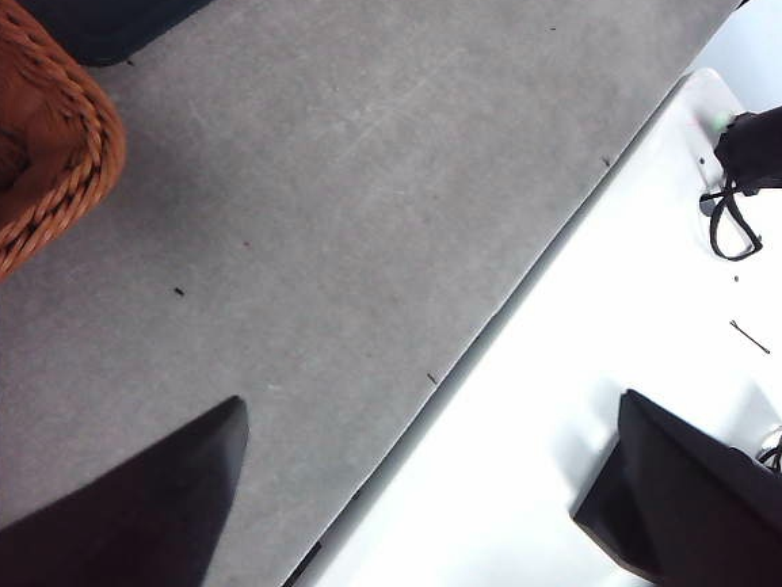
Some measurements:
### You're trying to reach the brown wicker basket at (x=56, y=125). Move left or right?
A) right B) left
B) left

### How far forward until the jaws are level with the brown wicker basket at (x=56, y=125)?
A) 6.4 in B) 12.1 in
A) 6.4 in

